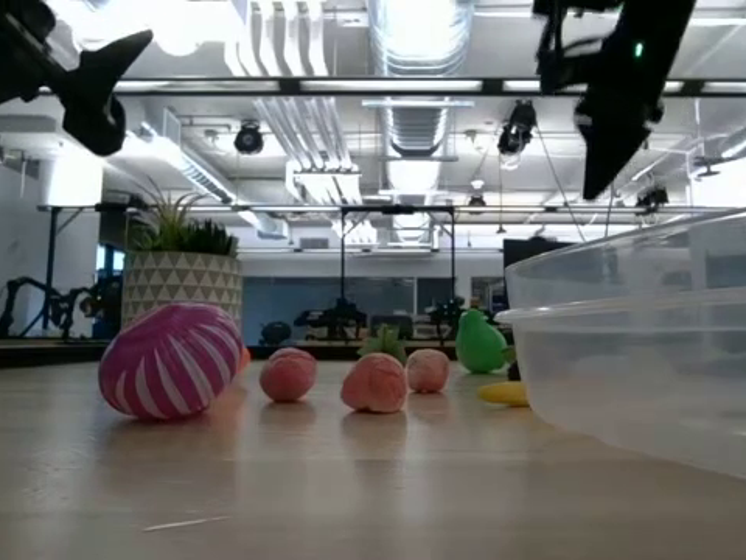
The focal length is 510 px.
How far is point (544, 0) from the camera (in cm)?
43.6
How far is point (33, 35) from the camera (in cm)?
41.3
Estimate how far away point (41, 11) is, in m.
0.420
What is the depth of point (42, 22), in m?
0.421
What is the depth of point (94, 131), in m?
0.417
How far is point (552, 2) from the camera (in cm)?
43.5
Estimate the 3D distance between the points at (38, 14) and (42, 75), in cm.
7.3
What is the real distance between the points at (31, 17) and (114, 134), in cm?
10.3
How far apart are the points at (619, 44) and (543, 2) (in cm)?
7.5
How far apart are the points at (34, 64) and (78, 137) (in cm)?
6.0
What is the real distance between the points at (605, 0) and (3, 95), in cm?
48.4
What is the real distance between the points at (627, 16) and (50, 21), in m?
0.486
